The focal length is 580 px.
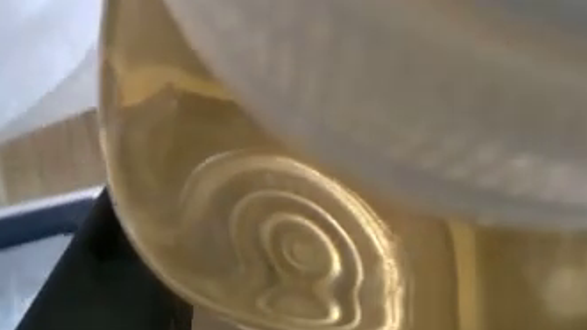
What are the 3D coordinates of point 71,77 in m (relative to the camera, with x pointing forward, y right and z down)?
(0.221, -0.084, -0.034)

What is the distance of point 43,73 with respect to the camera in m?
0.211

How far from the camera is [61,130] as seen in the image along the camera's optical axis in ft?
0.958

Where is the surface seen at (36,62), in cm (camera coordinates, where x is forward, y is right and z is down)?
(20.9, -9.3, -3.7)

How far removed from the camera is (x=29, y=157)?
276 millimetres

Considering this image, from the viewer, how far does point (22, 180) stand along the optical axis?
0.887 feet

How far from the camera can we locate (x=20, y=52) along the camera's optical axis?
0.676 feet

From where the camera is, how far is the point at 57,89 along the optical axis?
218 mm

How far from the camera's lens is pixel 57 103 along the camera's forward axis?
0.226m

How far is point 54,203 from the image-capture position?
21.1cm

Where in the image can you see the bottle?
[323,236]
